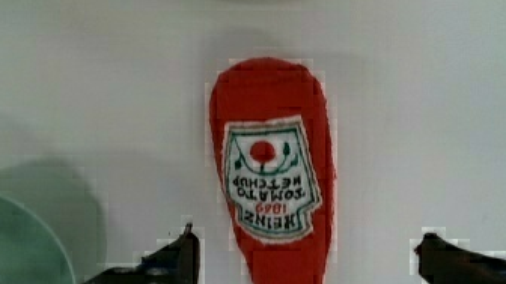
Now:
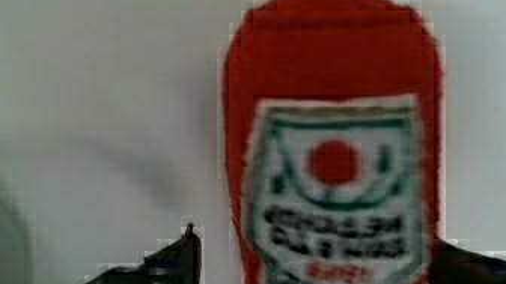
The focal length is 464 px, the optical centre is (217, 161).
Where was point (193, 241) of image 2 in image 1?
on the gripper
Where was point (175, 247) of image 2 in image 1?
on the gripper
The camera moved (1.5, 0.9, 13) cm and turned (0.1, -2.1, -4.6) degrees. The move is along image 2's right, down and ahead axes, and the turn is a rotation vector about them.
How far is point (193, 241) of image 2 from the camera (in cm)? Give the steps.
Same point in image 1: it moves with the camera, so can't triangulate
Estimated depth ≈ 14.6 cm
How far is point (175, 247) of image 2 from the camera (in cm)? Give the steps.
Same point in image 1: it moves with the camera, so can't triangulate
Estimated depth ≈ 14.1 cm
